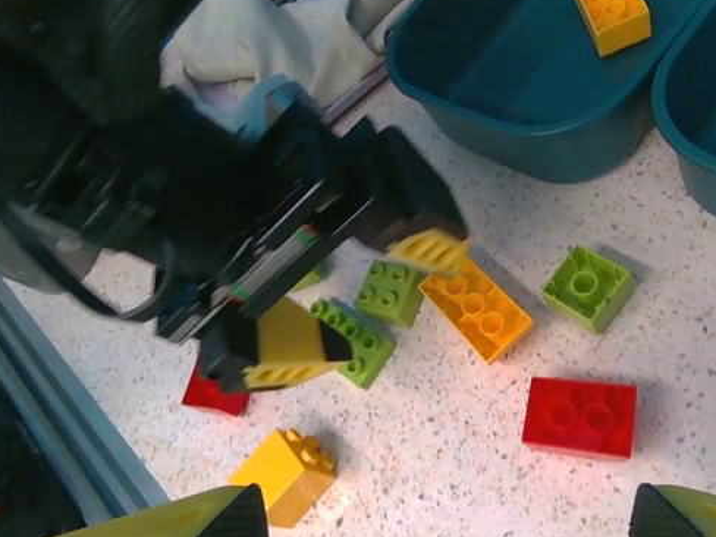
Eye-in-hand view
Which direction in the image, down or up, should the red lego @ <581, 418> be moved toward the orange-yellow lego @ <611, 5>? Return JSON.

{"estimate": "up"}

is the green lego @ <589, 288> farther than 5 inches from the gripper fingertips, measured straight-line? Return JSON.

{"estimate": true}

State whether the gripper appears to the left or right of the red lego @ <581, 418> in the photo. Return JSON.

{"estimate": "left"}

